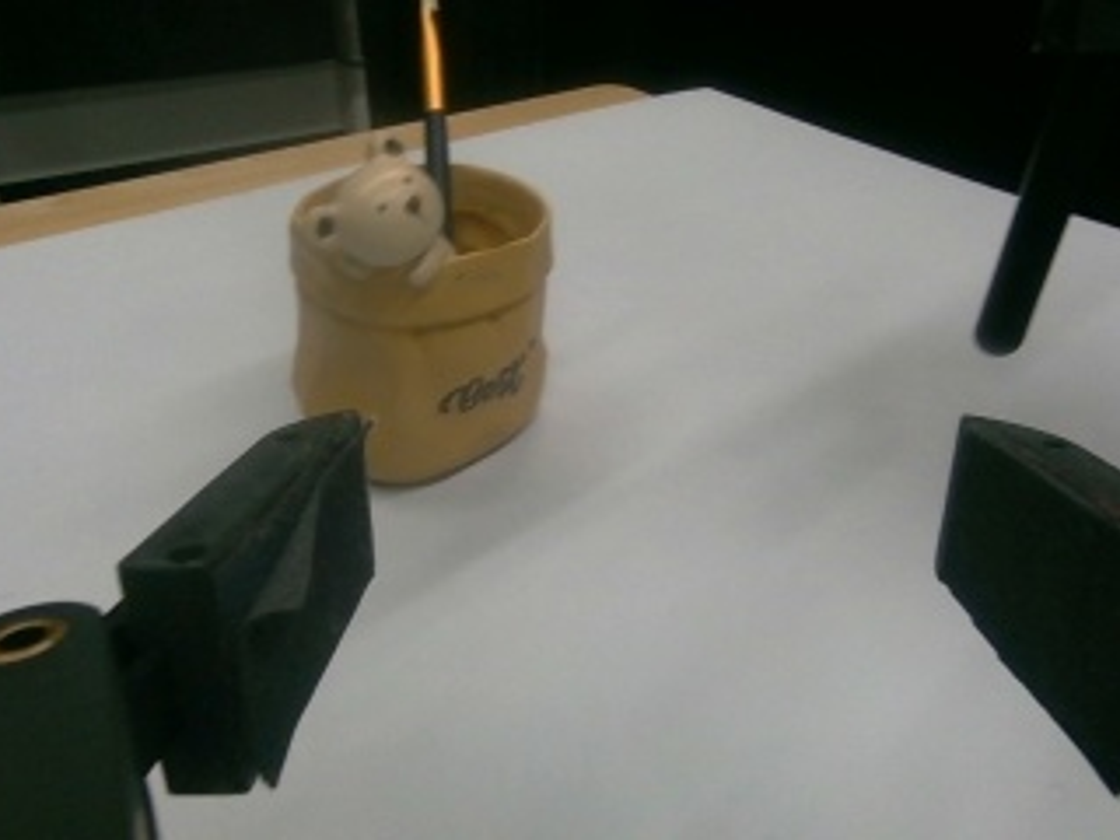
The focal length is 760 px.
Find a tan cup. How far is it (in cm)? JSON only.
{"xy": [425, 358], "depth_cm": 21.5}
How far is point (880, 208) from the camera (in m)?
0.465
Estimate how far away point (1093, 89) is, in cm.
15.7
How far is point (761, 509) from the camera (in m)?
0.252
